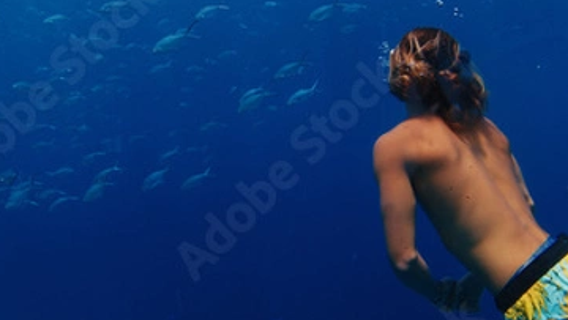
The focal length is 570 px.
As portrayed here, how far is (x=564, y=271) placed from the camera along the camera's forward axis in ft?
8.02

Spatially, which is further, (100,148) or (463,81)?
(100,148)

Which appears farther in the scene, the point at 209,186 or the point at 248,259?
the point at 248,259

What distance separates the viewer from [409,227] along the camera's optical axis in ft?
8.23

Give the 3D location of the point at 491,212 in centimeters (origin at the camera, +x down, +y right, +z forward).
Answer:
(24, 95, 258)

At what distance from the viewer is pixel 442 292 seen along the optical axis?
267 centimetres

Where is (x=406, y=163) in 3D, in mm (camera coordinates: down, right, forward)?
(13, 542, 2514)

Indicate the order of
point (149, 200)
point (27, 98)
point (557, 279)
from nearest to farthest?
point (557, 279)
point (27, 98)
point (149, 200)

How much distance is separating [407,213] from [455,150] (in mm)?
362

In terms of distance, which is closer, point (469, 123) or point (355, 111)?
point (469, 123)

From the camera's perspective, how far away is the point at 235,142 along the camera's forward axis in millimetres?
48594

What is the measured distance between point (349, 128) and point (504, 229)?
4159 centimetres

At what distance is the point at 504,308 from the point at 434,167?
2.30 ft

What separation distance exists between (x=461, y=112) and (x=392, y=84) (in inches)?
14.7

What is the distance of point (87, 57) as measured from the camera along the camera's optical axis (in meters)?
30.2

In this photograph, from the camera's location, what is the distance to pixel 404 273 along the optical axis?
256cm

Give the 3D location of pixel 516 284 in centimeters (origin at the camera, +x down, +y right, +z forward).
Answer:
(55, 102, 251)

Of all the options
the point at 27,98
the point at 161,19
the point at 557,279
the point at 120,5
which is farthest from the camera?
the point at 27,98

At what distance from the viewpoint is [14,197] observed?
1607cm

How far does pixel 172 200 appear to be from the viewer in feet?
235

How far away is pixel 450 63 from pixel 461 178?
0.58m

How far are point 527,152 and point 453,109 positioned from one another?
64298 millimetres

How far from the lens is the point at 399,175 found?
2.52 metres
